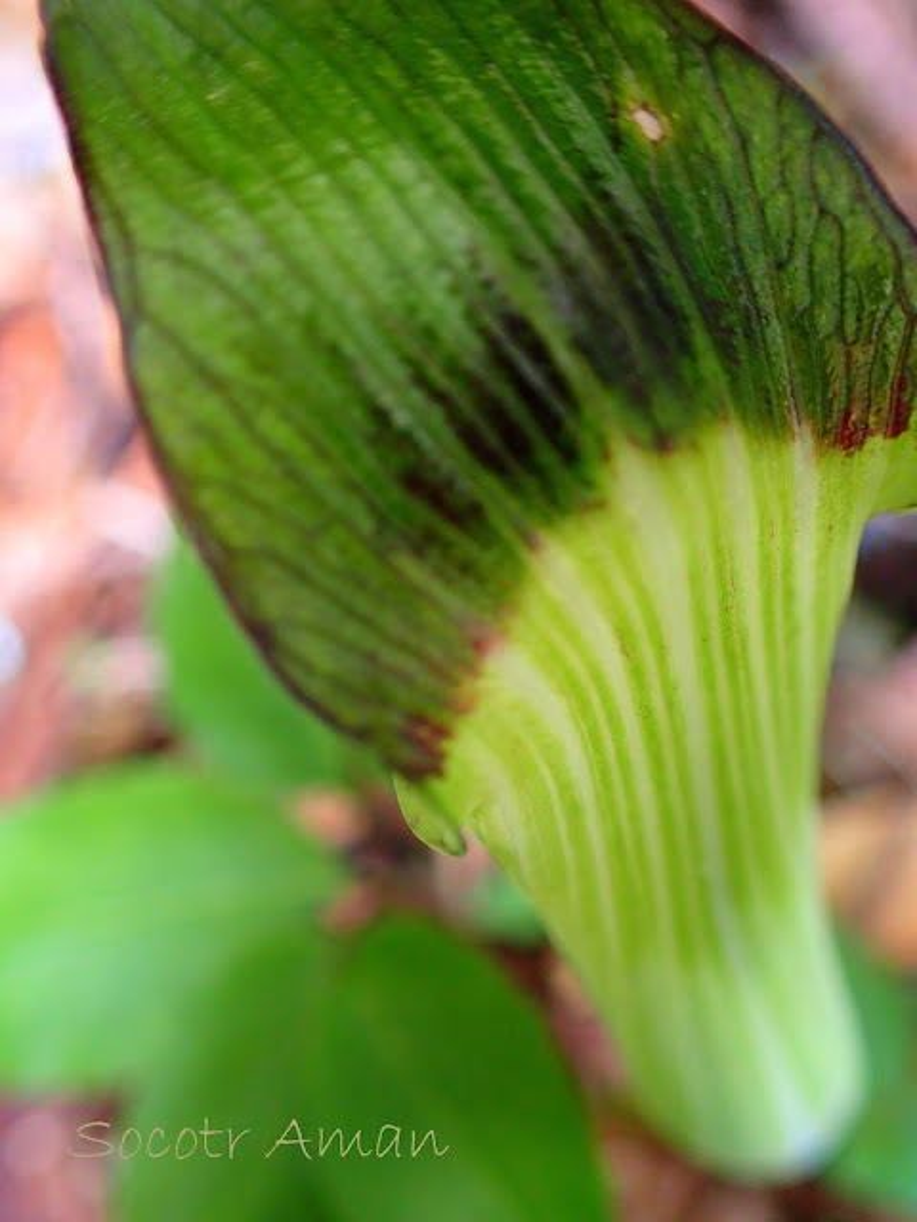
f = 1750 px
Operator: I need the width of the pale green tube. Use millimeters. Tell me briefly.
Robot: About 27 millimeters across.
Operator: For the blurred green leaf at (237, 692) and the pale green tube, which is farther from the camera? Tell me briefly.
Robot: The blurred green leaf, I'd say.
